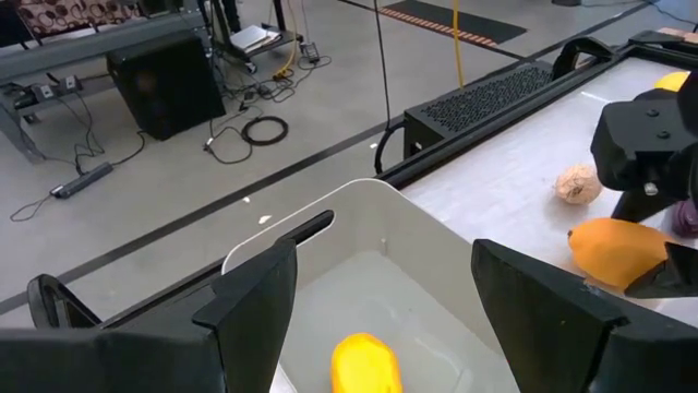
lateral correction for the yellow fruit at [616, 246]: right
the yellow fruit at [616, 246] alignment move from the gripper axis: 170 millimeters right, 56 millimeters down
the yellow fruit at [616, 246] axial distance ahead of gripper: 118 millimeters
